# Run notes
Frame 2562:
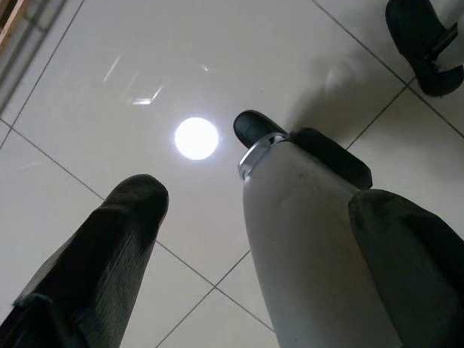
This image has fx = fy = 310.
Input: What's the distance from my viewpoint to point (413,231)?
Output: 7.1 centimeters
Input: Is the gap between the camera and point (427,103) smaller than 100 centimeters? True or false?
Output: True
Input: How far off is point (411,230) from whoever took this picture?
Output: 7.2 centimeters
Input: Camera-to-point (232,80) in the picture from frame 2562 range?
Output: 58.3 centimeters
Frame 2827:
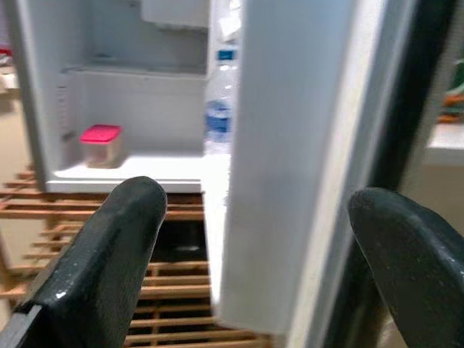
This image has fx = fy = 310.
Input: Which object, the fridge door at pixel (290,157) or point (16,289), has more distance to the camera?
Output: Point (16,289)
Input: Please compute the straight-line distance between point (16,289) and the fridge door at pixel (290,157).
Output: 63.9 centimeters
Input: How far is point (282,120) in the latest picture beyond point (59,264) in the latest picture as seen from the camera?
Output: 14.0 centimeters
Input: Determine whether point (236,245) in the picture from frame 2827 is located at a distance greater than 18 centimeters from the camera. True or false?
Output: True
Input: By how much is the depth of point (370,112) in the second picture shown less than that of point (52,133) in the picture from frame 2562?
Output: 48.6 centimeters
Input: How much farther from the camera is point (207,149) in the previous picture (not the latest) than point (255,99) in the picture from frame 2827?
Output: 42.8 centimeters
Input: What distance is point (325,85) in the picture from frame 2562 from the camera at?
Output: 57.0 centimeters
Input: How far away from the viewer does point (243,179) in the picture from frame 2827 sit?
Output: 21.9 centimeters
